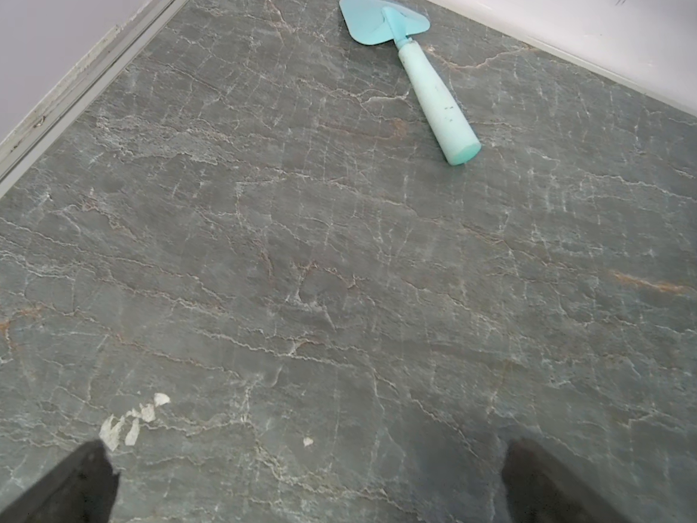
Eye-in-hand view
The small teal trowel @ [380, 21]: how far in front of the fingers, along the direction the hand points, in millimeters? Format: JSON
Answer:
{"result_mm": 319}
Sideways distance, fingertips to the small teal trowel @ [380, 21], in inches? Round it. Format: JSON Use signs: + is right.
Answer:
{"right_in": 3}
